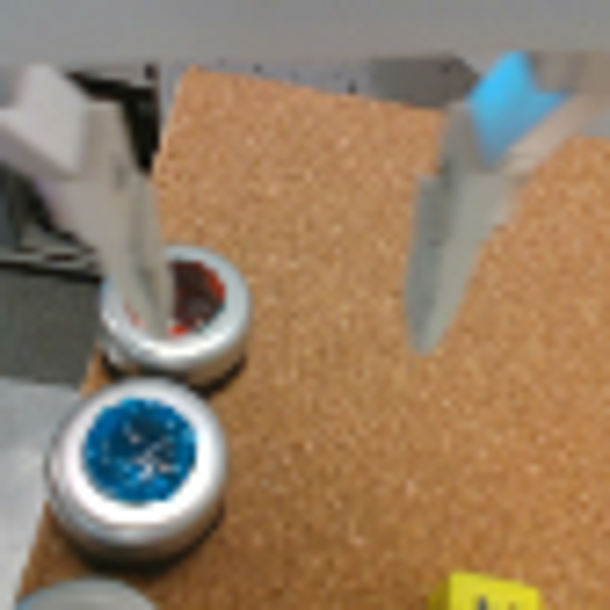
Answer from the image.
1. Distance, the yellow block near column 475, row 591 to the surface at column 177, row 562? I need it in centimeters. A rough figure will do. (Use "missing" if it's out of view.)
About 12 centimetres apart.
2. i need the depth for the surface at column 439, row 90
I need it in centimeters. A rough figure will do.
91 centimetres.
